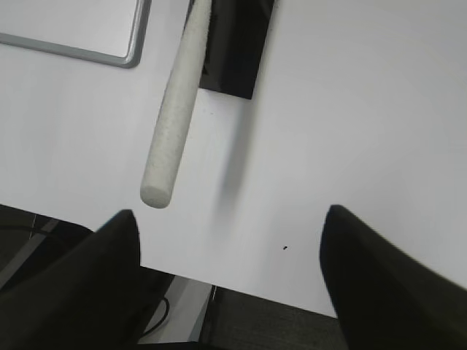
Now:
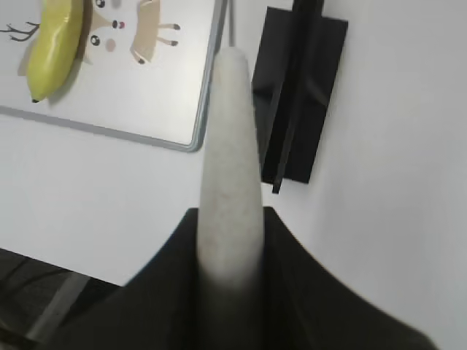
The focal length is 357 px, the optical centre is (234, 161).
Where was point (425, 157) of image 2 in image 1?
[364, 72]
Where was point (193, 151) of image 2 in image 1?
[129, 67]
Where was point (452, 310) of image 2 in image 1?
[393, 228]
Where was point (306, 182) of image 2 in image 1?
[249, 98]
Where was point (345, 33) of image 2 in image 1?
out of view
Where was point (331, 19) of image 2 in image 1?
out of view
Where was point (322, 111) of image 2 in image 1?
[264, 23]
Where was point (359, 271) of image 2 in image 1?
[301, 191]
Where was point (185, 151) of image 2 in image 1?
[121, 67]
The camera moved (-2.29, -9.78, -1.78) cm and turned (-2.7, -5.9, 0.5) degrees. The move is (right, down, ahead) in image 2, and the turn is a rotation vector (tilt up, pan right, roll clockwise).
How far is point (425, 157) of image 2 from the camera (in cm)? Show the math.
In image 1: (364, 72)
Lens distortion: small
Without the rotation = (364, 72) rotated by (2.7, 5.9, -0.5) degrees = (409, 48)
Parallax in y = 48 - 157 = -109 px
Pixels from centre = 48 - 161 = -113 px
Depth = (focal length × move down - pixels from centre × move ahead) / parallax = (357 × (-9.78) - (-113) × (-1.78)) / (-109) = (-3491.46 - 201.14) / (-109) = -3692.6 / (-109) = 33.9 cm
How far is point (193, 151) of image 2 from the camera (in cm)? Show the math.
In image 1: (129, 67)
Lens distortion: small
Without the rotation = (129, 67) rotated by (2.7, 5.9, -0.5) degrees = (166, 52)
Parallax in y = 52 - 151 = -99 px
Pixels from centre = 52 - 161 = -109 px
Depth = (focal length × move down - pixels from centre × move ahead) / parallax = (357 × (-9.78) - (-109) × (-1.78)) / (-99) = (-3491.46 - 194.02) / (-99) = -3685.48 / (-99) = 37.2 cm
